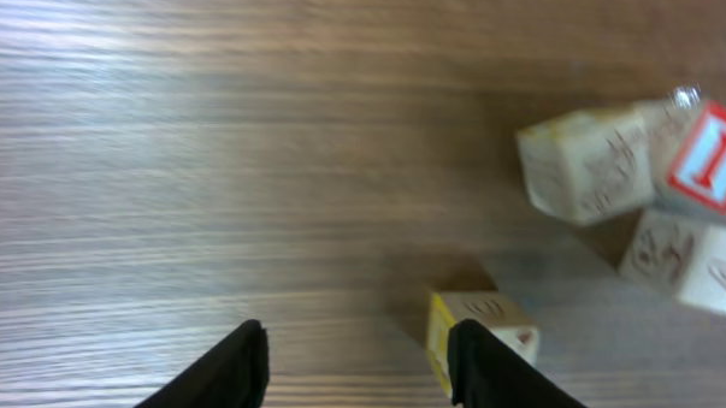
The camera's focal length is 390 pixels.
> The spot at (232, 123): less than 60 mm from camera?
Nope.
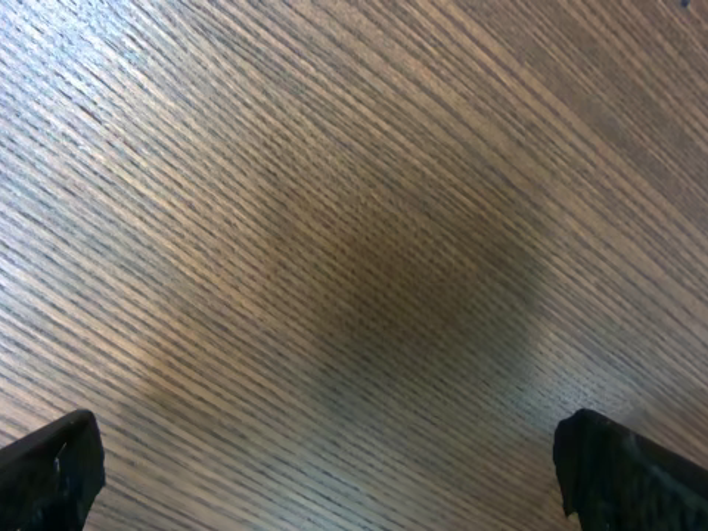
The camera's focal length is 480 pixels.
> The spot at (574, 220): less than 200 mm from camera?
Yep.
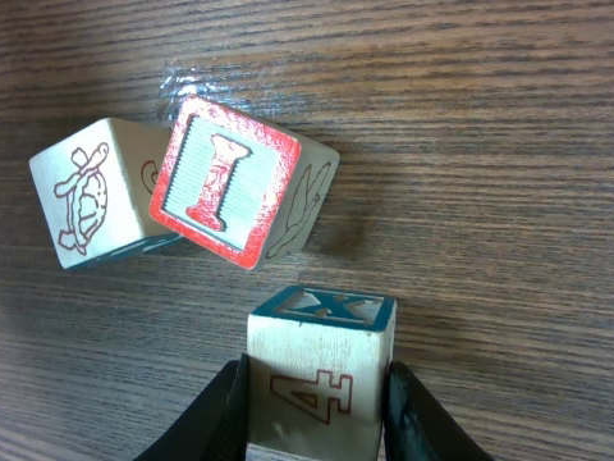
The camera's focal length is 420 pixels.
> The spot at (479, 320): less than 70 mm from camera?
Nope.
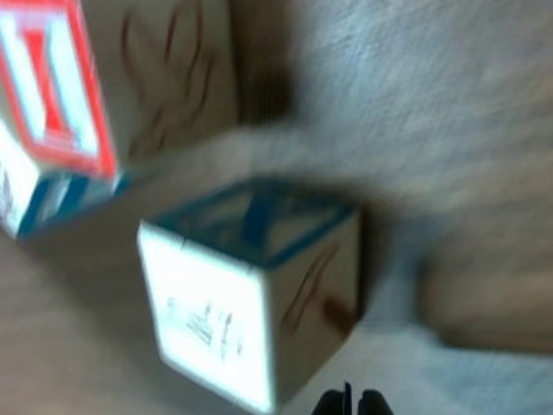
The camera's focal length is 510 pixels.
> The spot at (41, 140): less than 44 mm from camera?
Nope.
